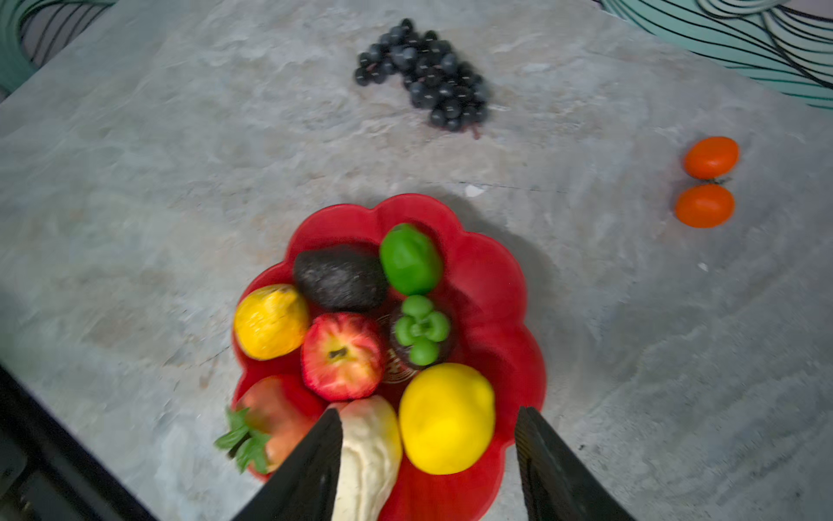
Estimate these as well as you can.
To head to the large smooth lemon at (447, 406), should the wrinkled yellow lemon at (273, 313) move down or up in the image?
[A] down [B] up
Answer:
A
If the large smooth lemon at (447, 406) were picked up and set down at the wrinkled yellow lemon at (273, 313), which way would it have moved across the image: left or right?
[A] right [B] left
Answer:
B
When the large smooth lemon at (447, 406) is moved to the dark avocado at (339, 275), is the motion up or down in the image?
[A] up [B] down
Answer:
A
